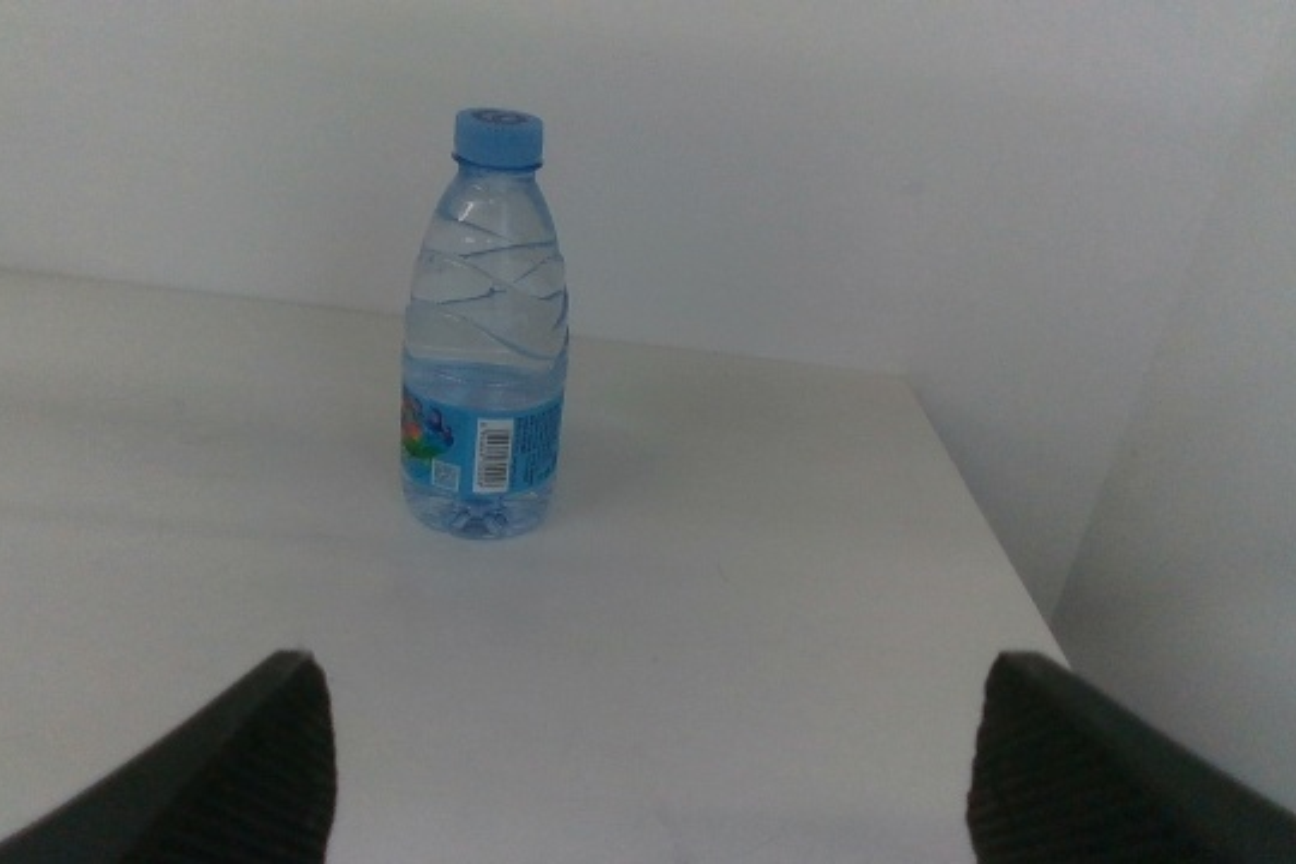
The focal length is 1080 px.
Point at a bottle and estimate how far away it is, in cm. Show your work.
Pixel: (486, 337)
Opposite edges: (479, 537), (493, 110)
Span in pixels = √((493 - 479)² + (537 - 110)²) = 427 px
Physical span ≈ 17.0 cm
Distance from the camera = focal length × physical span / span in pixels = 1080 × 17.0 / 427 = 43.0 cm
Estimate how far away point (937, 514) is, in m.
0.53
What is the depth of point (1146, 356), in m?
0.66
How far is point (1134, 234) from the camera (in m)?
0.62
